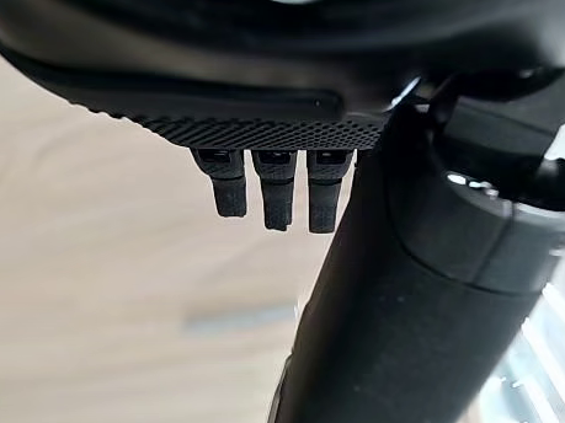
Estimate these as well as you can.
**Work out how far the spot at column 136, row 15 is from the camera's viewpoint.
(a) 0.05 metres
(b) 0.07 metres**
a

**In this image, which is closer: the spot at column 313, row 362 or the spot at column 216, row 167?
(a) the spot at column 313, row 362
(b) the spot at column 216, row 167**
a

**Say which is more distant from the camera: the spot at column 387, row 418 or the spot at column 358, row 134.
(a) the spot at column 358, row 134
(b) the spot at column 387, row 418**
a

